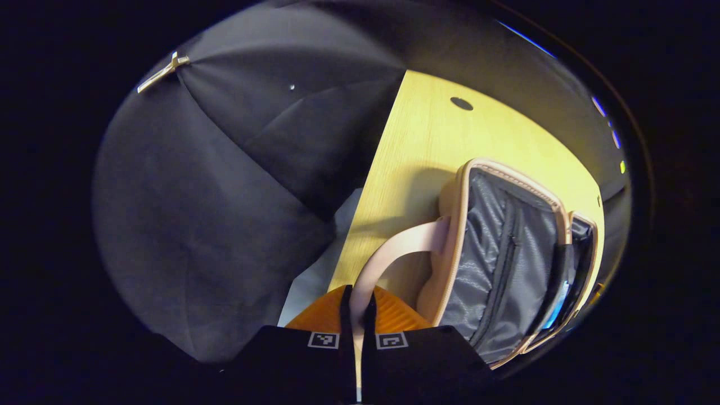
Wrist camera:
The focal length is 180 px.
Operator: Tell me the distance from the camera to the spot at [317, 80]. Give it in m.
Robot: 0.32
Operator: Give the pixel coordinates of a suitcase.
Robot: [505, 264]
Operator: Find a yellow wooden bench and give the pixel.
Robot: [428, 140]
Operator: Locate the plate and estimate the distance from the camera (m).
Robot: Not found
